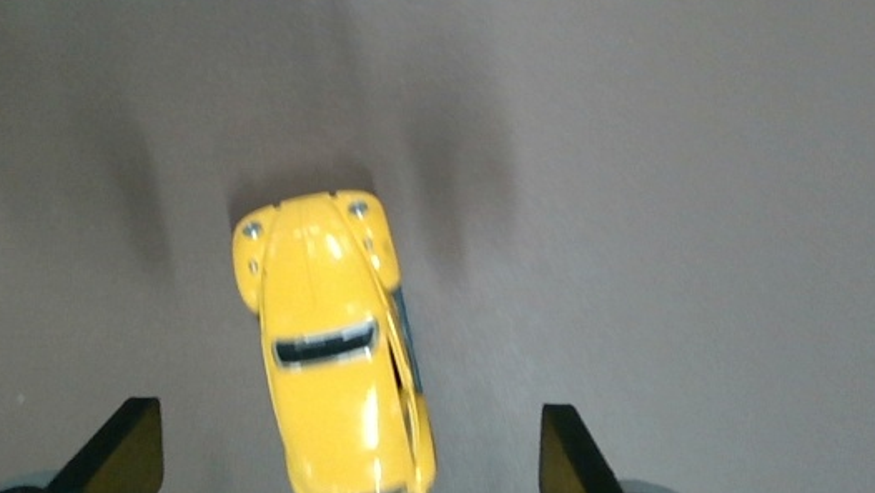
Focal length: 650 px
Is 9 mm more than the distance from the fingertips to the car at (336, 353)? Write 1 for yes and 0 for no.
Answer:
0
